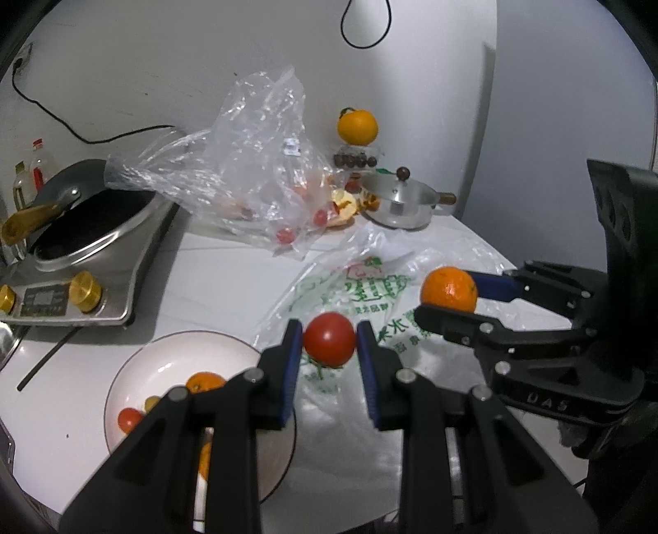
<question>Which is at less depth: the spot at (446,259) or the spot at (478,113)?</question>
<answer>The spot at (446,259).</answer>
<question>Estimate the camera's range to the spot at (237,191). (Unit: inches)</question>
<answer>13.8 in.</answer>
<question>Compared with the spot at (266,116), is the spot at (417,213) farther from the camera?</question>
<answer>Yes.</answer>
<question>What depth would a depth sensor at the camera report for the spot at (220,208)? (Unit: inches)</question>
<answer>14.6 in.</answer>
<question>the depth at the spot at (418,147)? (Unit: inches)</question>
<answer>28.6 in.</answer>
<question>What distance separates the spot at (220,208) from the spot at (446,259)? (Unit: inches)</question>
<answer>13.8 in.</answer>
